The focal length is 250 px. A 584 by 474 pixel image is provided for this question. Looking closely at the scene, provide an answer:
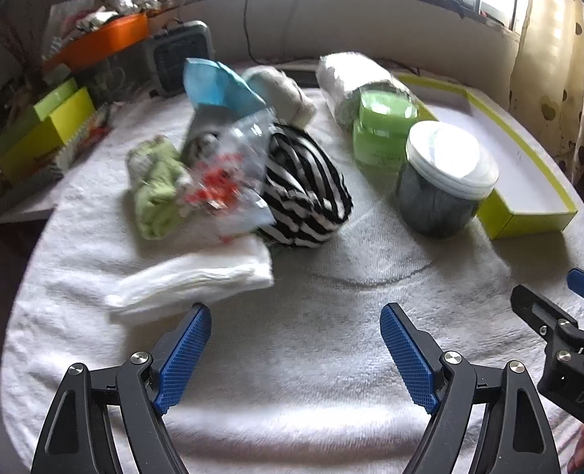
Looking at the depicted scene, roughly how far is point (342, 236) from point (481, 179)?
0.332ft

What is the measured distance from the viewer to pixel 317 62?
43.6 centimetres

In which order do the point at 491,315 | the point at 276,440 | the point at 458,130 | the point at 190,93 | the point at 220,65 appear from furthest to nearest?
the point at 190,93 → the point at 220,65 → the point at 458,130 → the point at 491,315 → the point at 276,440

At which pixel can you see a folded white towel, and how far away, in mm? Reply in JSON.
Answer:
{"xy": [198, 277], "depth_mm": 109}

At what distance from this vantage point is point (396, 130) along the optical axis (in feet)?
0.542

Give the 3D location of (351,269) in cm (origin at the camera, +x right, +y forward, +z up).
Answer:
(3.7, 15.2, -2.0)

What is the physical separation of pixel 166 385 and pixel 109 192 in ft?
0.779

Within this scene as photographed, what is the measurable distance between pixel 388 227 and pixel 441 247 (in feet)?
0.140

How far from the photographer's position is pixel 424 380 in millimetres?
65

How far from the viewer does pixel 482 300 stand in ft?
0.424

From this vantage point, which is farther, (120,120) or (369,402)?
(120,120)

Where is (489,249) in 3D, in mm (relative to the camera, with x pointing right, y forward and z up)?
(155, 152, -9)

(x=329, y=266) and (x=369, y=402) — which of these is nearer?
(x=369, y=402)

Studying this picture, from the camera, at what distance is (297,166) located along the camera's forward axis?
154 mm

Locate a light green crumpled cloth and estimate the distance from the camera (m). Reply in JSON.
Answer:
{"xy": [154, 190], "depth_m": 0.155}

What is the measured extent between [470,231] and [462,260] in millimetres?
33

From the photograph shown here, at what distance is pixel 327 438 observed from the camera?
0.092 meters

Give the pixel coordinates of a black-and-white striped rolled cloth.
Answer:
(306,190)

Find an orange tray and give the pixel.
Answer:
[104,40]

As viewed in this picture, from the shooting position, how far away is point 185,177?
0.162 m

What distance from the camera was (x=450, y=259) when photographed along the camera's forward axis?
15.0cm
